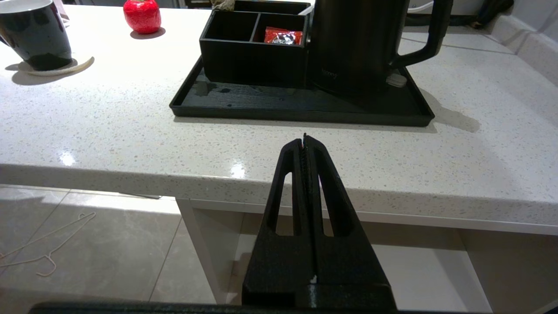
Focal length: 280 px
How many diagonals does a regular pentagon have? A regular pentagon has five diagonals.
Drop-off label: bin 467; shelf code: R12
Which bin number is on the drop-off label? The drop-off label says bin 467.
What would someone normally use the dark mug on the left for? It is normally used for drinking hot drinks such as coffee or tea.
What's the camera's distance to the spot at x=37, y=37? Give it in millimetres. 444 millimetres or so.
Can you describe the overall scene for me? A black gripper reaches toward a pale speckled countertop. On the counter are a black tray with a divided box and a large black vessel with a handle, plus a dark mug and a shiny red object off to the left. Below the counter there is open shelf space and a tiled floor.
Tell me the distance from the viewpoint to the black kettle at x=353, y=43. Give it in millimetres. Estimated at 379 millimetres.
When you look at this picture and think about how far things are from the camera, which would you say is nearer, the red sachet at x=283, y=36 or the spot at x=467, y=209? The spot at x=467, y=209 is closest.
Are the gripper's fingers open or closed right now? The gripper looks closed, with its two fingertips together.
